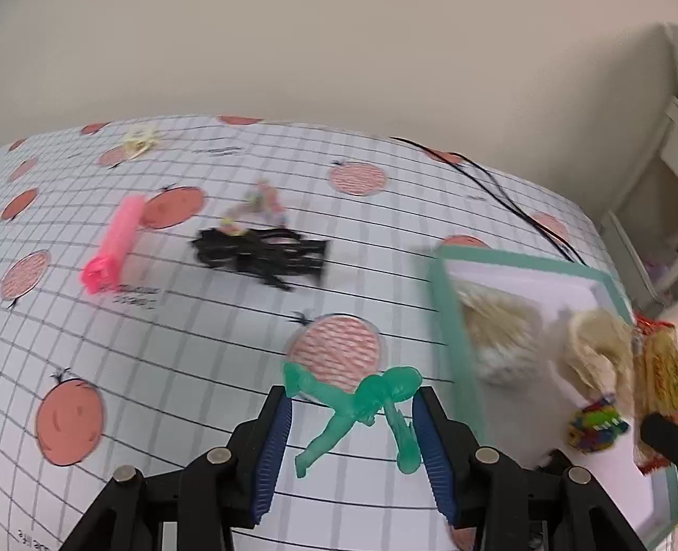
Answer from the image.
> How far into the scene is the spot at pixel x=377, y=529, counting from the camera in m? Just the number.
0.140
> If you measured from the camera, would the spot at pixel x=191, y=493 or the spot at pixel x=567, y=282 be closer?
spot at pixel x=191, y=493
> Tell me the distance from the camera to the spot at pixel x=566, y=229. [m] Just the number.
0.371
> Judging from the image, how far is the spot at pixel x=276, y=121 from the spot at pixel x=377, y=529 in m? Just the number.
0.482
